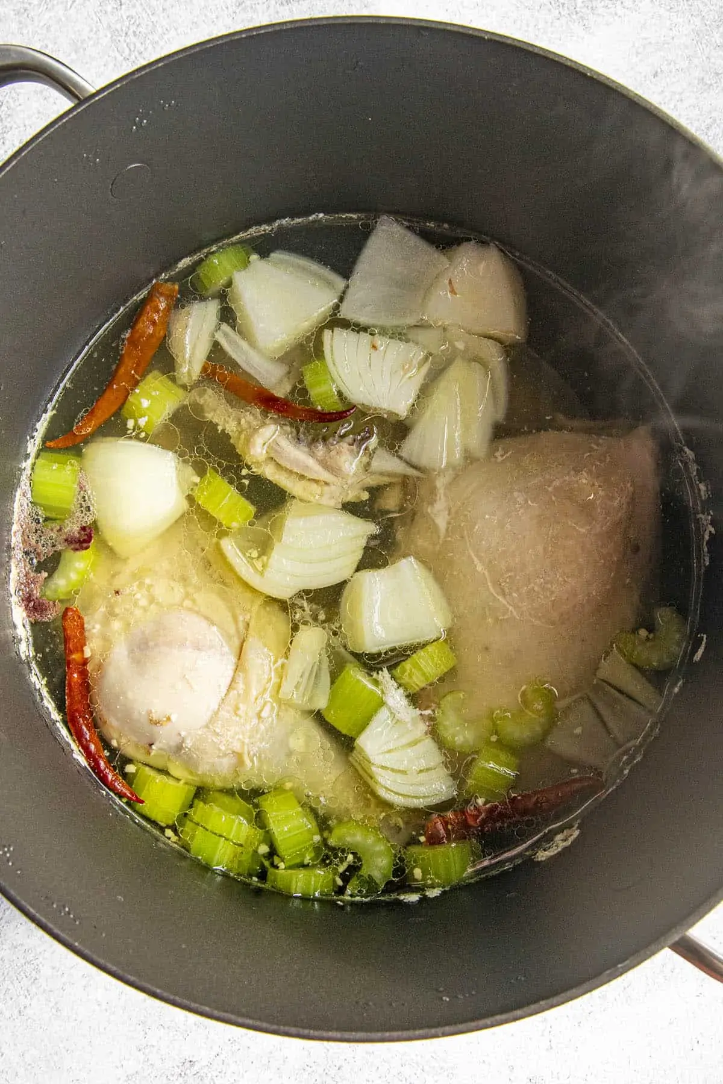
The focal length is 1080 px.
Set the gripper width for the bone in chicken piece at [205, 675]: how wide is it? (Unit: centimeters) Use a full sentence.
The real-world width of the bone in chicken piece at [205, 675] is close to 6.9 cm.

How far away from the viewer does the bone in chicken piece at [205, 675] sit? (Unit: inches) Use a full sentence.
The camera sees the bone in chicken piece at [205, 675] at a depth of 13.6 in.

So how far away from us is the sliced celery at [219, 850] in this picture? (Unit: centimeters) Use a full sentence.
The range from the camera to the sliced celery at [219, 850] is 35.2 cm.

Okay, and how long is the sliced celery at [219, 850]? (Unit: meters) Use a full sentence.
At full length, the sliced celery at [219, 850] measures close to 0.029 m.

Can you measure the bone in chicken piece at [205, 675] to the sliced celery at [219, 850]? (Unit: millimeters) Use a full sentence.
A string stretched from the bone in chicken piece at [205, 675] to the sliced celery at [219, 850] would measure 58 mm.

